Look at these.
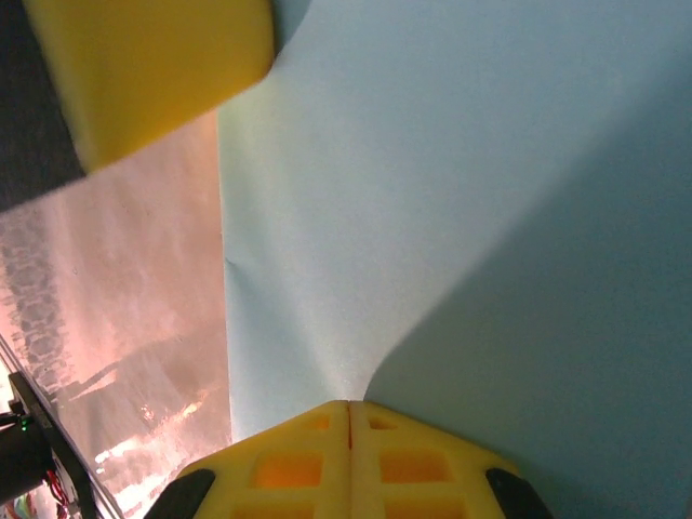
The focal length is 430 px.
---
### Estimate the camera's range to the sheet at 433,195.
67 millimeters

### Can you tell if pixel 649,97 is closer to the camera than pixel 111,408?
yes

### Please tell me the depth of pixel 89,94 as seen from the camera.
58 millimeters

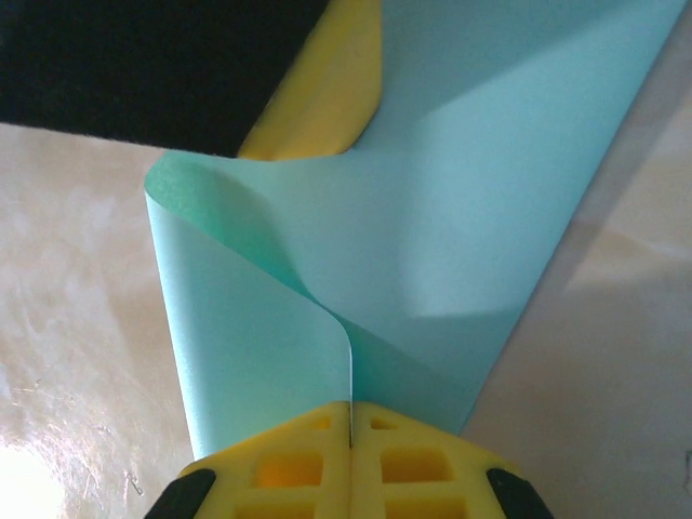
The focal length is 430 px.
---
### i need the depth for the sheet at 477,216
88 millimeters

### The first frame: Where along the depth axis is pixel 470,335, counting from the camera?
69 millimeters

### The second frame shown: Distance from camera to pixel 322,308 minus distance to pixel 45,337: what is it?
-38 millimeters

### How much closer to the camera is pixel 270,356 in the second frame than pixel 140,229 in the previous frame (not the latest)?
43 millimeters

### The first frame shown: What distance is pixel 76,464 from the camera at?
342 millimeters

